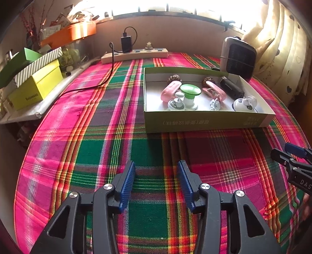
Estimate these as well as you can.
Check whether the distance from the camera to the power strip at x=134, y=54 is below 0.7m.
yes
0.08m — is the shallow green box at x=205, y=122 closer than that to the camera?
no
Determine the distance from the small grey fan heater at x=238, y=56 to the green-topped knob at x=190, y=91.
about 0.253m
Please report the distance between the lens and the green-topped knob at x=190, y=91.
about 0.163m
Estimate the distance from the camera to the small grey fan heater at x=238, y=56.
about 0.229m
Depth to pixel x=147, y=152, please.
about 0.139m
